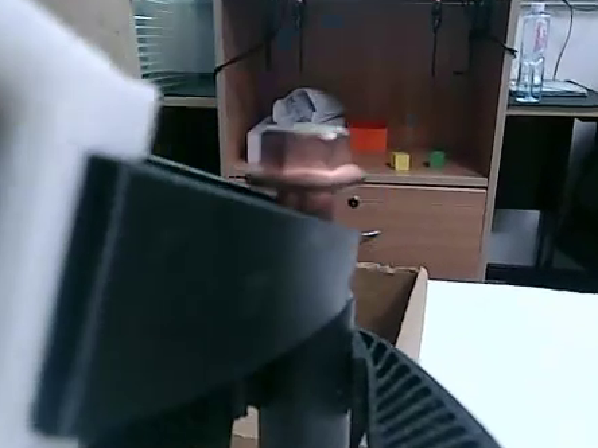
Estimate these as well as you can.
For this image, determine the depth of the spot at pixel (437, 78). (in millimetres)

1087 millimetres

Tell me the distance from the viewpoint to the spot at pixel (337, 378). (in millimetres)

120 millimetres

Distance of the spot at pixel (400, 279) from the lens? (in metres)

0.295 metres

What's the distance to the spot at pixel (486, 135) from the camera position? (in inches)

38.4 inches

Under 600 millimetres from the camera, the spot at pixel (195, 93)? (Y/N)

N

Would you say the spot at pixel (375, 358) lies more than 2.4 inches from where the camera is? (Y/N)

Y

